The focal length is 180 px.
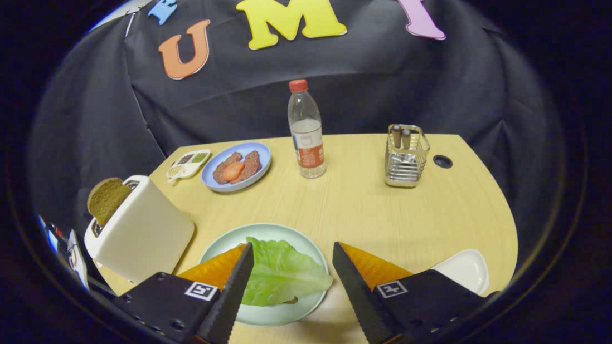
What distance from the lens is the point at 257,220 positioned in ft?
1.130

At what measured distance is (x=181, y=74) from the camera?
0.552m

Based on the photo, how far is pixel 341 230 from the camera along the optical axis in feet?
0.975

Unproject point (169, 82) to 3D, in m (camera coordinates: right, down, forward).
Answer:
(-0.656, -0.502, 0.566)

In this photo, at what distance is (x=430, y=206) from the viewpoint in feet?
0.933

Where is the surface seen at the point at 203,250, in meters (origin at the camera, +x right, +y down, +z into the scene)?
(-0.199, 0.183, 0.280)

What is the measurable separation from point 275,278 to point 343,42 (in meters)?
0.738

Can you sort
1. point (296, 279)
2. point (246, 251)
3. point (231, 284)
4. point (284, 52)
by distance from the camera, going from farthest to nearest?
point (284, 52) → point (296, 279) → point (246, 251) → point (231, 284)

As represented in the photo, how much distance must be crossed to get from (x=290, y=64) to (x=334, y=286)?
723mm

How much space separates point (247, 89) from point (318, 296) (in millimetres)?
754

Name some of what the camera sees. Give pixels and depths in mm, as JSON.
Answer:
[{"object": "green lettuce leaf", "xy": [281, 272], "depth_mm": 208}]

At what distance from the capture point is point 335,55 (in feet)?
1.595

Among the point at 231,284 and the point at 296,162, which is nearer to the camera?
the point at 231,284

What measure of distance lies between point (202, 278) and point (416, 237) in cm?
30.6

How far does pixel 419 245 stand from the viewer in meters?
0.229

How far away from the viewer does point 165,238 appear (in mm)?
222

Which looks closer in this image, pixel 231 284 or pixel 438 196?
pixel 231 284

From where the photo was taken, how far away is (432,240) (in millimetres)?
226
